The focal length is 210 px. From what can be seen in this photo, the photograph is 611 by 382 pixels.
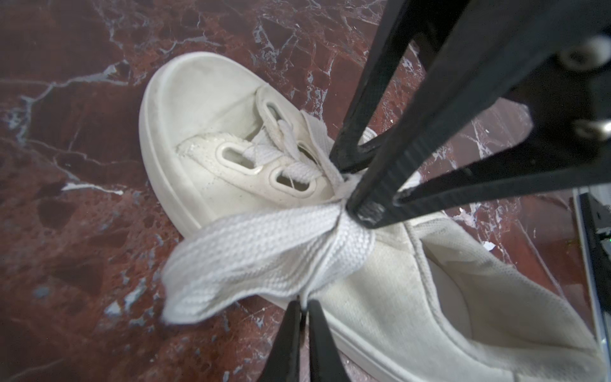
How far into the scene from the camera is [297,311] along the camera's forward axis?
0.278 feet

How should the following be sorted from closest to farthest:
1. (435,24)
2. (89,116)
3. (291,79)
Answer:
1. (435,24)
2. (89,116)
3. (291,79)

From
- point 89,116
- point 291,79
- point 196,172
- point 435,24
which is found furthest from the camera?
point 291,79

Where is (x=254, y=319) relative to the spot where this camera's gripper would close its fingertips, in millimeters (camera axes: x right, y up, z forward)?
(-29, -19, 31)

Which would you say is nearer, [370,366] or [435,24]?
[435,24]

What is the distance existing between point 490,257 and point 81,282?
203mm

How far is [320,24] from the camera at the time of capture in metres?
0.283

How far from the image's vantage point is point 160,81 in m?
0.110

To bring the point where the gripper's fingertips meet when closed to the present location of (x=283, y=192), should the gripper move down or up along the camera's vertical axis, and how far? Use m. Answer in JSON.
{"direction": "up", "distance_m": 0.050}

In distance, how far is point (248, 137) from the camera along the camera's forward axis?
0.120 metres

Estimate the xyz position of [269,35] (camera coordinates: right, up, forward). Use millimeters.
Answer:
(-39, 159, 235)

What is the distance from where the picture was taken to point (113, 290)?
0.109 m

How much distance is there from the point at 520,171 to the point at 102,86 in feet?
0.753

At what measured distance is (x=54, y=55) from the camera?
14.4 cm

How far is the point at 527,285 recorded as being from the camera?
0.096 metres

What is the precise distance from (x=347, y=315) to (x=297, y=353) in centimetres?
3.4

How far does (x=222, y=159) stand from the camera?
106mm

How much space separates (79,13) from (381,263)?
0.265 meters

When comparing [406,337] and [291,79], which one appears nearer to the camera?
[406,337]

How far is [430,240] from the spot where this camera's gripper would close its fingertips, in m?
0.071

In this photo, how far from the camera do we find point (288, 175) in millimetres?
103

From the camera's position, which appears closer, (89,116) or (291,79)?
(89,116)

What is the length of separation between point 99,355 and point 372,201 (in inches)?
5.40

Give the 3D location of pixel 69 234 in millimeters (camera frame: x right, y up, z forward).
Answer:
(-122, -21, 111)

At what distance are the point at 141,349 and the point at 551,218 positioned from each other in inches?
18.33

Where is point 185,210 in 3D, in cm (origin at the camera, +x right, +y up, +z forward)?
(-5.7, -0.9, 10.3)

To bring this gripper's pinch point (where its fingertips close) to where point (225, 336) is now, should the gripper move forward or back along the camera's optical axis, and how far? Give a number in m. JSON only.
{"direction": "forward", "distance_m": 0.023}
